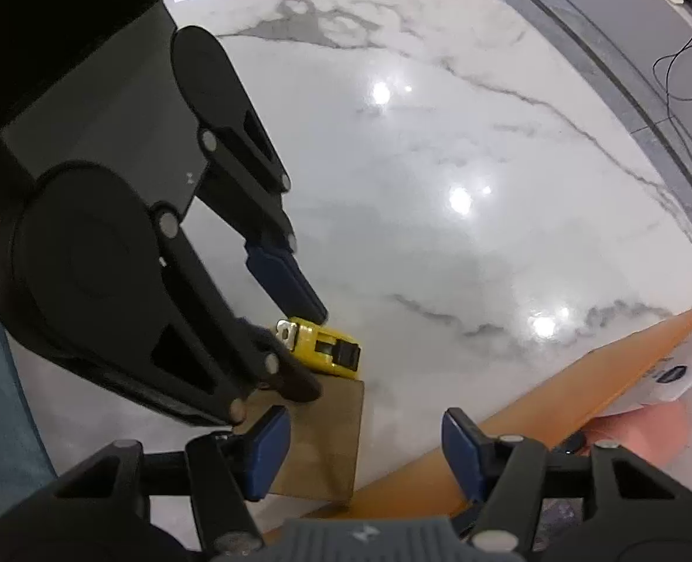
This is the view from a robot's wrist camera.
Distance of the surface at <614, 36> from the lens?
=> The camera is separated from the surface at <614, 36> by 117.2 cm.
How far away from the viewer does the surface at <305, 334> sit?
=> From the lens, the surface at <305, 334> is about 18.7 cm away.
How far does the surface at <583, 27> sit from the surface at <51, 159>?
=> Between the surface at <51, 159> and the surface at <583, 27>, the distance is 168.1 cm.
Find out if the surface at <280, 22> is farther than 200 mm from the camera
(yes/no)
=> yes
